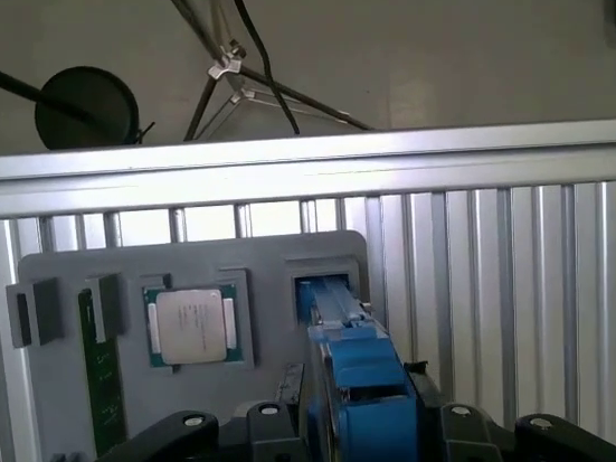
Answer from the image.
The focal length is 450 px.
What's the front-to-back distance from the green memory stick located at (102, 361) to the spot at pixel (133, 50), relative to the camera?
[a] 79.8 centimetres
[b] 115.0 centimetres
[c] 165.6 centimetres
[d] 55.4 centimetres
a
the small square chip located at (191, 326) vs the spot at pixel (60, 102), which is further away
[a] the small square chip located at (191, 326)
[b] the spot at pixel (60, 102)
b
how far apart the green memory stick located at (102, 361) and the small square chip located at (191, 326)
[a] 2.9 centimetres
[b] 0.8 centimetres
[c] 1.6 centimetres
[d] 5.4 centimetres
d
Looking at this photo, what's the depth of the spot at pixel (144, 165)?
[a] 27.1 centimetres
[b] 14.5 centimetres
a
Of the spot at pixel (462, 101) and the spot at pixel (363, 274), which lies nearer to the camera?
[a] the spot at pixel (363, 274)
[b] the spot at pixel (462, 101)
a
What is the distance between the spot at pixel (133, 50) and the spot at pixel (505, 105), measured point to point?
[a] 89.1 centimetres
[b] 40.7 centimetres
a
